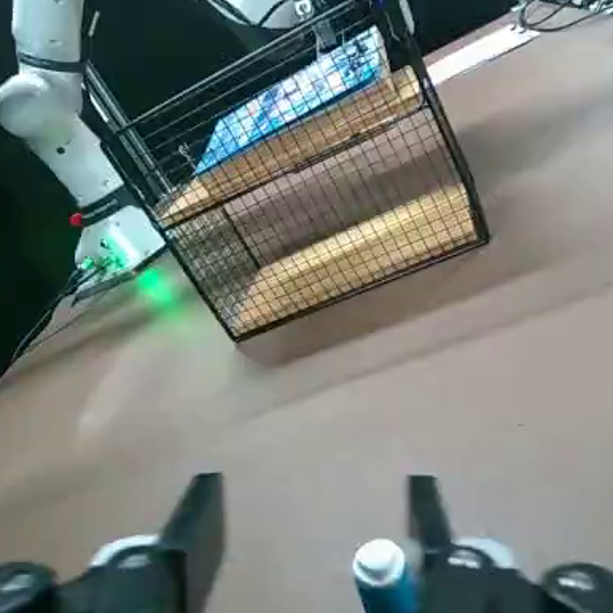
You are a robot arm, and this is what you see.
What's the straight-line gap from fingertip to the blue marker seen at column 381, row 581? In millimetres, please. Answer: about 31 millimeters
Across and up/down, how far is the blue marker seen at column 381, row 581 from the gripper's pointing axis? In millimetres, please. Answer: right 17 millimeters, down 26 millimeters
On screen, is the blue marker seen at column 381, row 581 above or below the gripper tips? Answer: below
